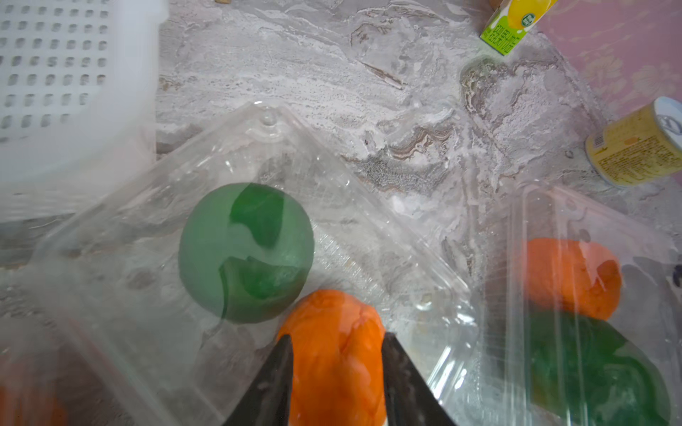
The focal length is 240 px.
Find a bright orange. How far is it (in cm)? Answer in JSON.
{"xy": [574, 278], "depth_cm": 17.1}
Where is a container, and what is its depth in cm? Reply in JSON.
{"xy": [178, 361], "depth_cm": 14.0}
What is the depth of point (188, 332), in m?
0.146
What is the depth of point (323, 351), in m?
0.101
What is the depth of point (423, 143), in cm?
24.1
